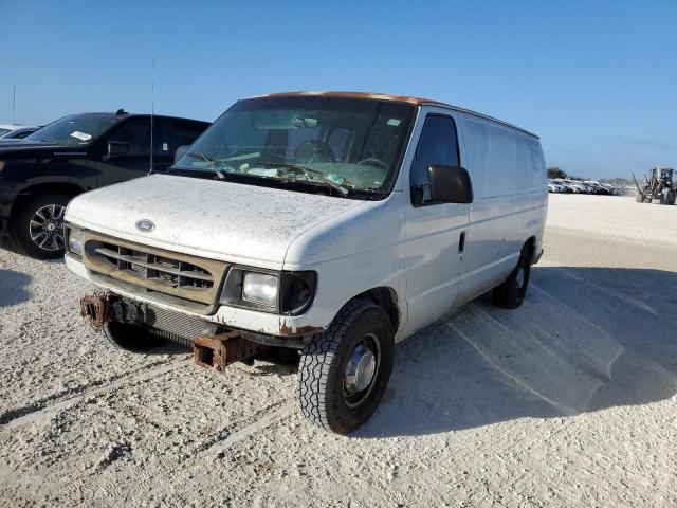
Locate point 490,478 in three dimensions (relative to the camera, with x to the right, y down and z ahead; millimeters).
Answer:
(835, 1237, 3146)

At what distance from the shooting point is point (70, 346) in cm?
446

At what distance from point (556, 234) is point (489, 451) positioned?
12.5 m

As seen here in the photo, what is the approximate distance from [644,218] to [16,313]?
865 inches

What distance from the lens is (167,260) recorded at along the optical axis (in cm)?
315

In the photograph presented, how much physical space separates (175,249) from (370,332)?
125cm

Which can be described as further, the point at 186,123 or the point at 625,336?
the point at 186,123

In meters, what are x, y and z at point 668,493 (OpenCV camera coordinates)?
(1.80, 1.31, 3.12)

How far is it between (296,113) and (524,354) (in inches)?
117

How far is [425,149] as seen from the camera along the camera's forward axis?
13.1 ft

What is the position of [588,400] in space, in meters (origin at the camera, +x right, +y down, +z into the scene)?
(1.88, 1.10, 4.29)

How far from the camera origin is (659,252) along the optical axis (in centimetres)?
1257

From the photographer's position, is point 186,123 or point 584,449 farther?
point 186,123

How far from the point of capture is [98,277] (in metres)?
3.50

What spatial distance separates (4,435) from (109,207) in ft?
4.55

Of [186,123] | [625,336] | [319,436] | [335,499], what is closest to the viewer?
[335,499]

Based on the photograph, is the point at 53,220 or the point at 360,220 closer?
the point at 360,220

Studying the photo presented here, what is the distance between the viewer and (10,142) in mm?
7391

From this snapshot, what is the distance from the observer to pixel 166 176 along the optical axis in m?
4.11

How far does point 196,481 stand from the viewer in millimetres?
2871

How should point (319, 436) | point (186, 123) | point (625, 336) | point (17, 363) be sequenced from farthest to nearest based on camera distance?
point (186, 123) > point (625, 336) > point (17, 363) > point (319, 436)

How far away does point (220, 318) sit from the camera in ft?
9.75

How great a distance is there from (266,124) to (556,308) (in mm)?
4420
